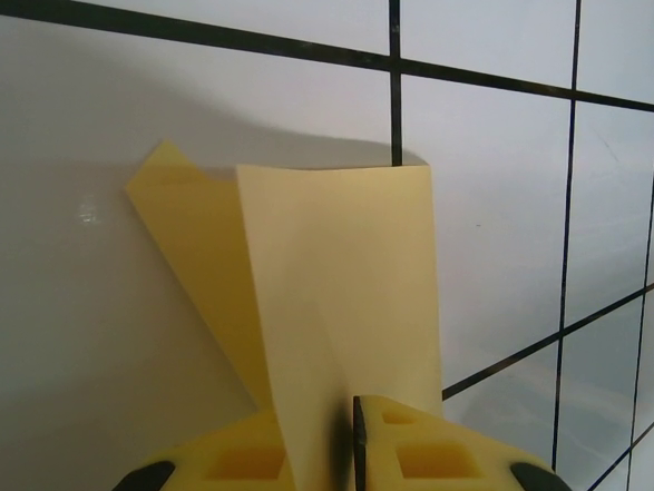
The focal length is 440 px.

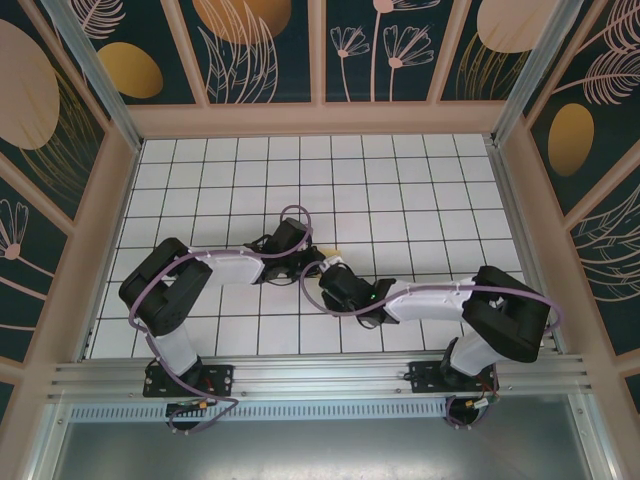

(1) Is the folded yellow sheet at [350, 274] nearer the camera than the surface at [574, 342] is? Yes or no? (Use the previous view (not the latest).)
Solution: Yes.
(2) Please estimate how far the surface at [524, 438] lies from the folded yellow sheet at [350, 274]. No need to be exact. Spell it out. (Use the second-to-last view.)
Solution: Five inches.
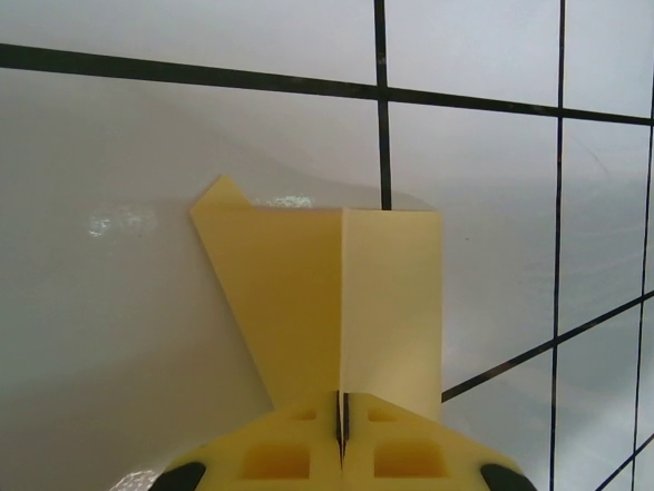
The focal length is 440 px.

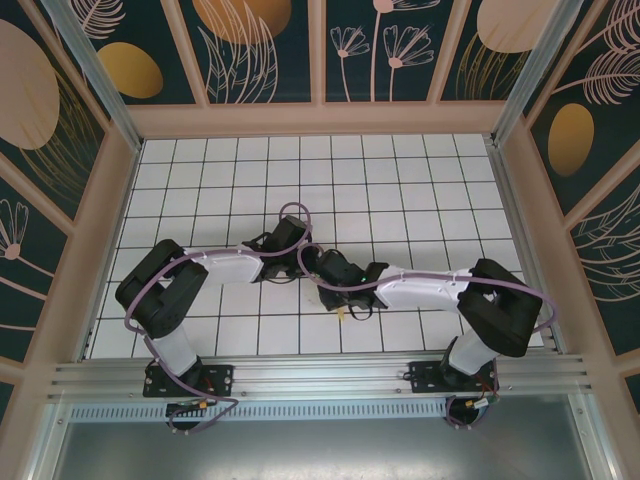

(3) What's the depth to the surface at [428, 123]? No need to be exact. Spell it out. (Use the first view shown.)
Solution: Five inches.
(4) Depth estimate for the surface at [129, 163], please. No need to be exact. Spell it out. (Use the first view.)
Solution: Three inches.
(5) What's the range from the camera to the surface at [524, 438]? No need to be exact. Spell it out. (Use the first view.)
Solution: Seven inches.
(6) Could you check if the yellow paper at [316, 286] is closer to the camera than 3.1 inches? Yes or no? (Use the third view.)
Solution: No.
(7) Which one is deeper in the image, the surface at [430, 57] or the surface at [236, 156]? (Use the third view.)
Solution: The surface at [430, 57].
